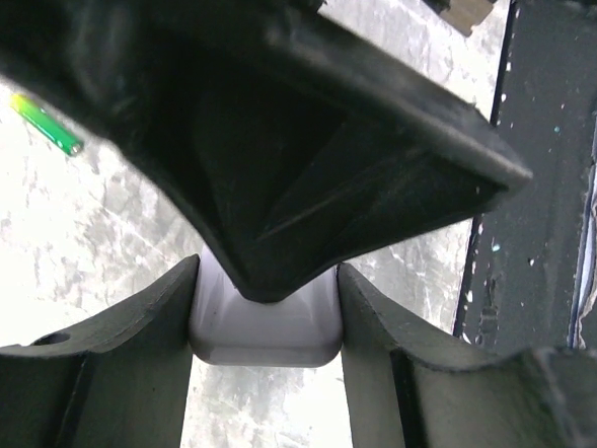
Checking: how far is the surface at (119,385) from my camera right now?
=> 2.9 inches
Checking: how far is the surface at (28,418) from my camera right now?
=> 2.1 inches
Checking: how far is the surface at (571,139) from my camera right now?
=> 9.4 inches
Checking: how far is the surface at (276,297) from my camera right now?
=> 4.4 inches
